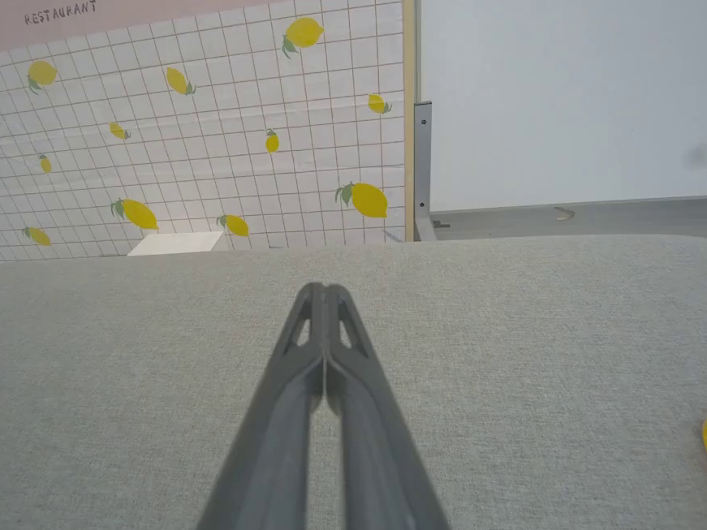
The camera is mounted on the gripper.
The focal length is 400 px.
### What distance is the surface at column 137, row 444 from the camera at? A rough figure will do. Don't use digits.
two hundred forty-one millimetres

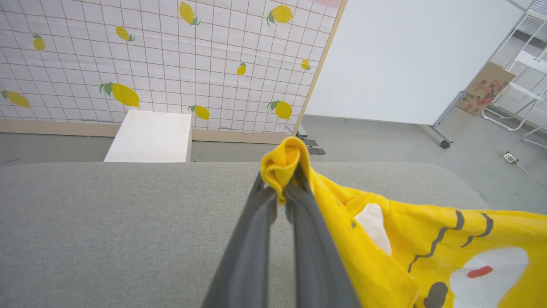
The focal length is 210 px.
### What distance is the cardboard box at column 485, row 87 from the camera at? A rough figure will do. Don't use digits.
two thousand eighty-four millimetres

